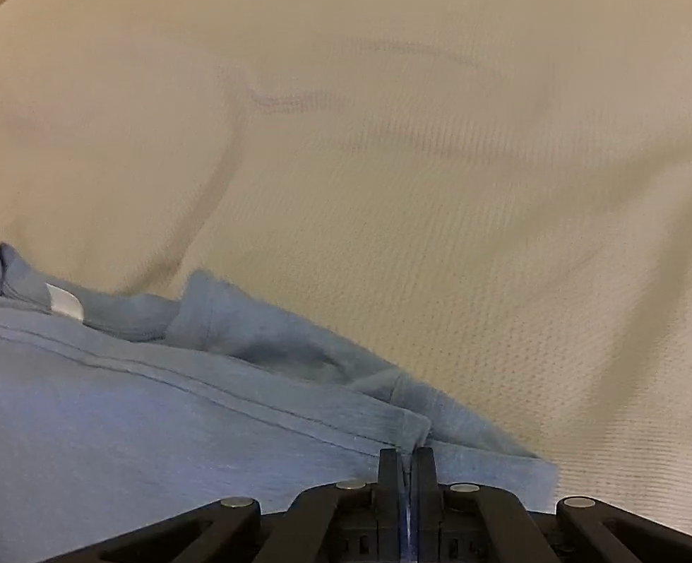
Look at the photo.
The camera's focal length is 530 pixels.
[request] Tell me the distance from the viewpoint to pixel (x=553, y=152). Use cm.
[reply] 25.8 cm.
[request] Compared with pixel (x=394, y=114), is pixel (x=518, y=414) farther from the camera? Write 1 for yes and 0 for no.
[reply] 0
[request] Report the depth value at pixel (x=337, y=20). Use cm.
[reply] 39.1 cm.
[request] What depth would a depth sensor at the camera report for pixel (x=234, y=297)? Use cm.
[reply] 22.9 cm.
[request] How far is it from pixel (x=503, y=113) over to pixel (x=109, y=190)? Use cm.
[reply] 25.7 cm.
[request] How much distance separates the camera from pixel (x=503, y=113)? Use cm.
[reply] 28.4 cm.
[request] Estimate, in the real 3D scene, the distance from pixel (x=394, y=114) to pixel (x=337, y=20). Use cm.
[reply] 14.7 cm.
